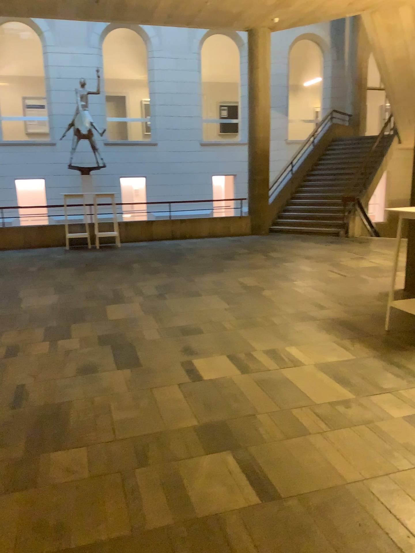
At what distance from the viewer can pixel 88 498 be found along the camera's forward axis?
2203mm

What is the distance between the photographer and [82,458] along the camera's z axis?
2.52m

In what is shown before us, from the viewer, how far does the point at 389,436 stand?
2658 millimetres

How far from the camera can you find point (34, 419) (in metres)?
2.94

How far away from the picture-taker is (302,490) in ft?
7.32

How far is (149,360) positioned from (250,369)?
86 cm

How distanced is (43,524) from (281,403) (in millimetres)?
1619

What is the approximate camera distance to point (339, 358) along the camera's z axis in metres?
3.79

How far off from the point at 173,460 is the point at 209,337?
1.96 m

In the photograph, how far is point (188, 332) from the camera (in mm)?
4527

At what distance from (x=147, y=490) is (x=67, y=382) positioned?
144 cm

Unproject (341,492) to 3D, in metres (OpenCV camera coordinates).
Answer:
(0.65, 1.07, 2.21)

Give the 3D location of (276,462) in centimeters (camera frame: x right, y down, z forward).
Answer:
(37, 103, 245)

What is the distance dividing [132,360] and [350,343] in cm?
194

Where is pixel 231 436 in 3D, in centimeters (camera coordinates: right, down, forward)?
(15, 98, 271)

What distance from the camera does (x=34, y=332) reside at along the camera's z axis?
4.53m

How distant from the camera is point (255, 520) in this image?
2.05 meters
